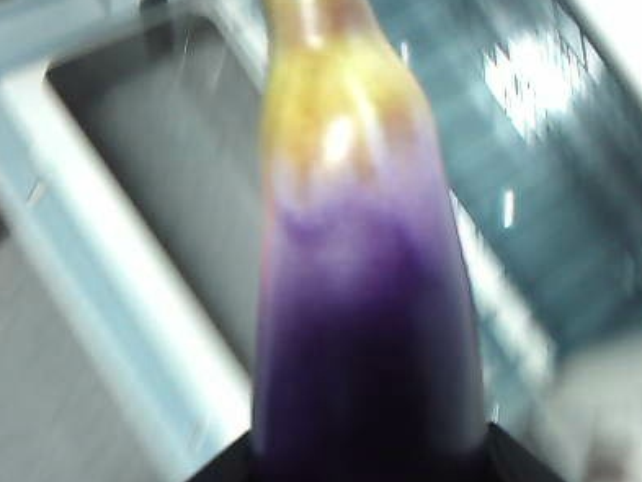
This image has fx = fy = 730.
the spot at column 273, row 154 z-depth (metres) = 0.095
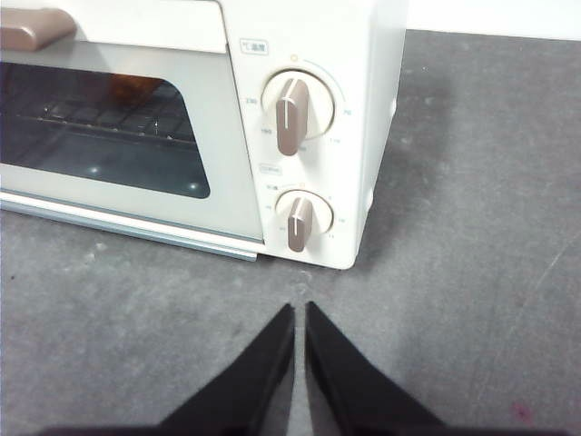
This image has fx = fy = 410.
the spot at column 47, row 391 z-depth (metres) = 0.262
